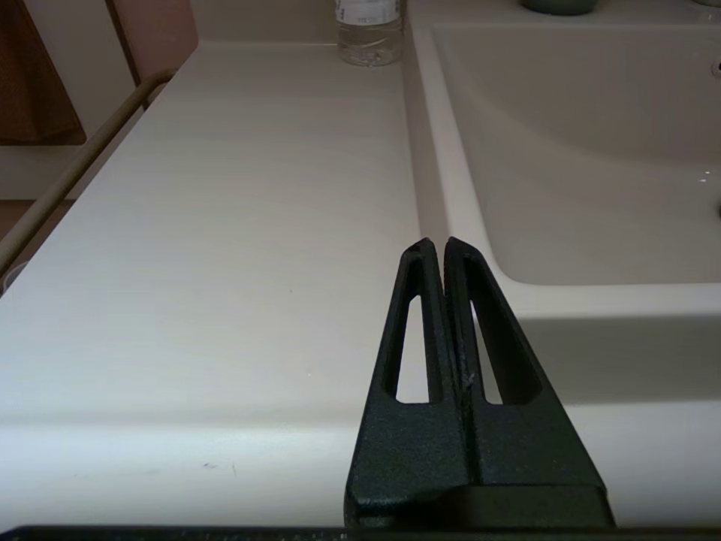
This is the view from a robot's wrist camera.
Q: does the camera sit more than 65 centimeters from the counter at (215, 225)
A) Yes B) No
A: B
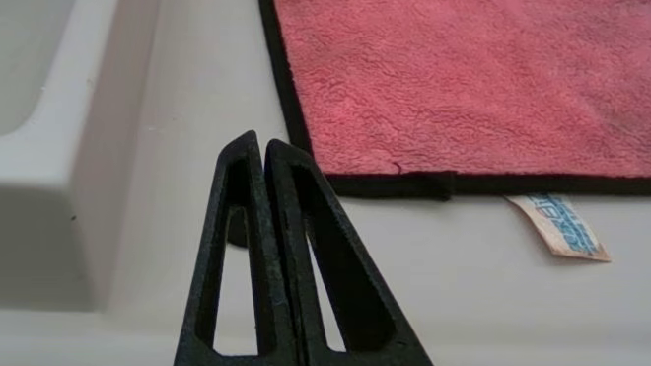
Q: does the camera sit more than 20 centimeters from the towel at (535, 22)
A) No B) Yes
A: B
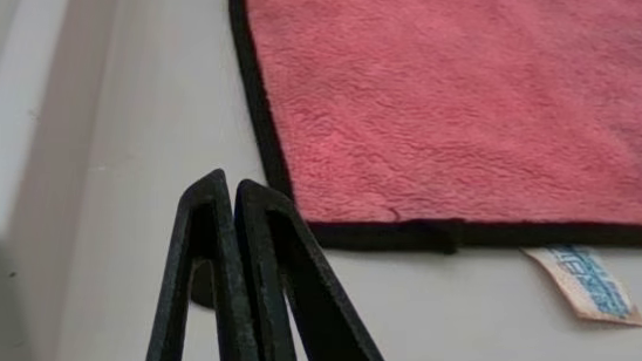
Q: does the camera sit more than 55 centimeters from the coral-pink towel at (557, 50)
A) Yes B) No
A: B
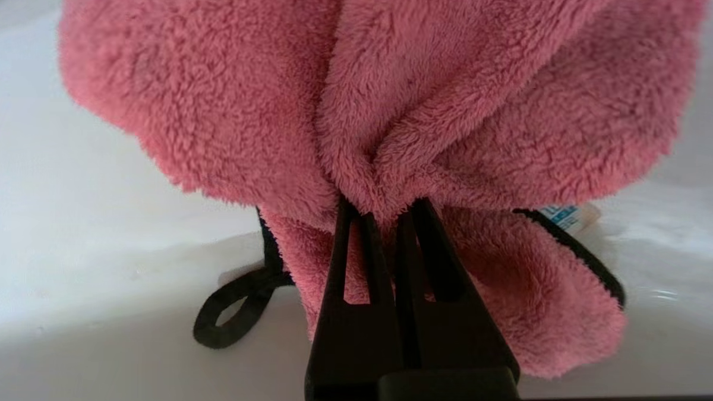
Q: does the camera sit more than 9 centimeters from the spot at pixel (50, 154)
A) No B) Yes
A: B
